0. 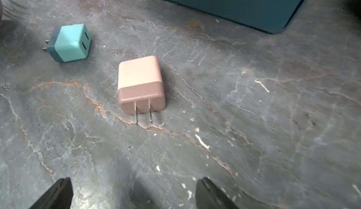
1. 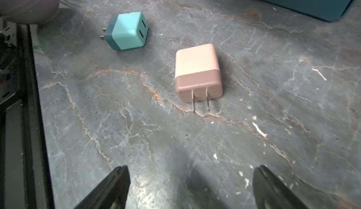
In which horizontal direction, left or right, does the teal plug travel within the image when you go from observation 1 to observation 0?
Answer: Left.
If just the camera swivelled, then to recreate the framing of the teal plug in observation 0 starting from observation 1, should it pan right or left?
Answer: Right.
